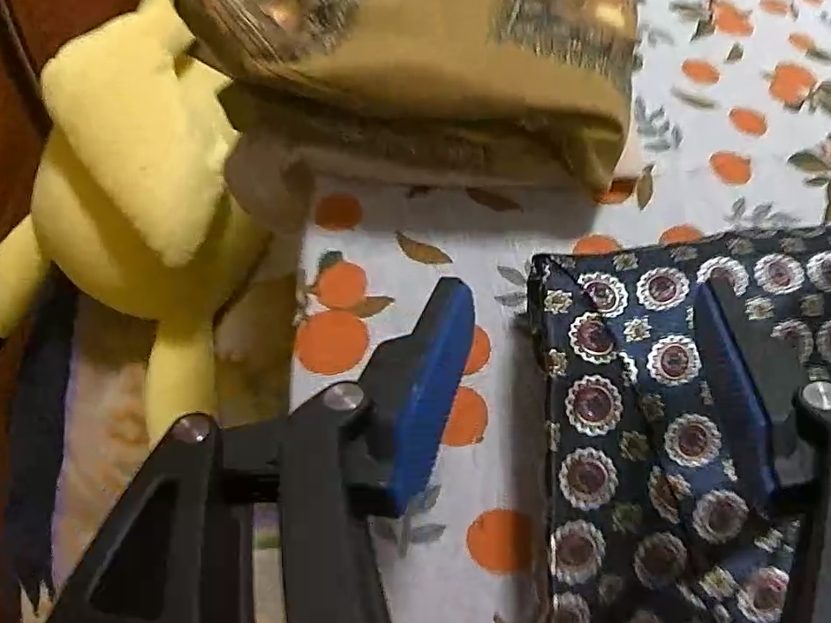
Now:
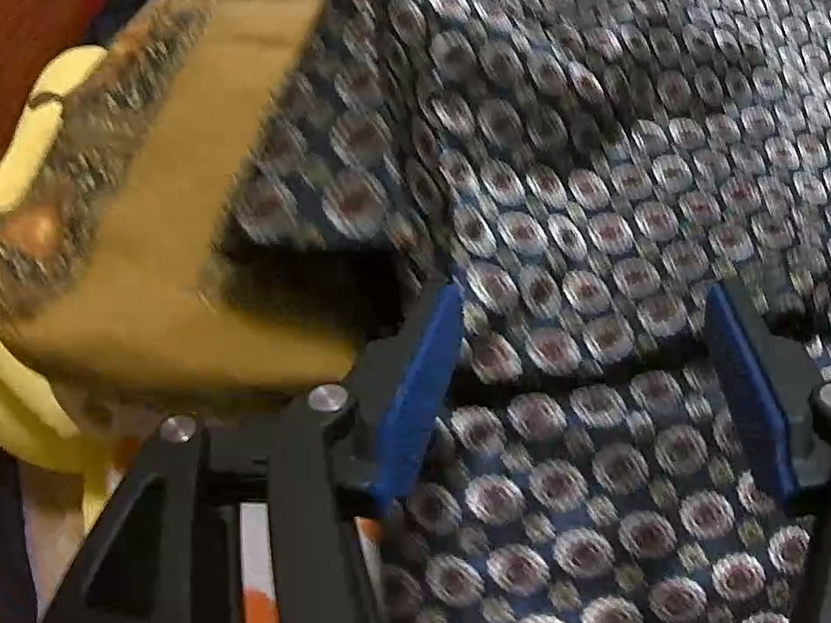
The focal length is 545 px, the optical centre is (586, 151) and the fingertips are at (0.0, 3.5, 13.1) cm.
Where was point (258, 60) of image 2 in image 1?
out of view
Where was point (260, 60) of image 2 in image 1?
out of view
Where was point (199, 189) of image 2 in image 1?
out of view
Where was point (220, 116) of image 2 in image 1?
out of view
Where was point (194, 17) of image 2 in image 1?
out of view
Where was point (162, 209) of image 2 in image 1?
[431, 0]
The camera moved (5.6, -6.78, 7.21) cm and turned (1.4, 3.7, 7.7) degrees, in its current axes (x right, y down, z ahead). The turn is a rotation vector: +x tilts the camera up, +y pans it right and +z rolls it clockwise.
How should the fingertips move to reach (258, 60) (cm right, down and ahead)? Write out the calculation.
In image 1: out of view, so can't triangulate
Depth by eye ≈ 19.2 cm
Right of the camera ≈ -13.5 cm
Down from the camera ≈ -3.8 cm
Offset = (right, down, depth) - fingertips = (-13.5, -3.8, 19.2) - (0.0, 3.5, 13.1) = (-13.5, -7.3, 6.1) cm
Between the fingers? no
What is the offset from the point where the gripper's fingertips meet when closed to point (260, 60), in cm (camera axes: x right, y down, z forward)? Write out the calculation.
In image 1: out of view, so can't triangulate
Depth by eye ≈ 19.2 cm
Right of the camera ≈ -13.3 cm
Down from the camera ≈ -3.7 cm
Offset = (right, down, depth) - fingertips = (-13.3, -3.7, 19.2) - (0.0, 3.5, 13.1) = (-13.3, -7.2, 6.1) cm
Between the fingers? no
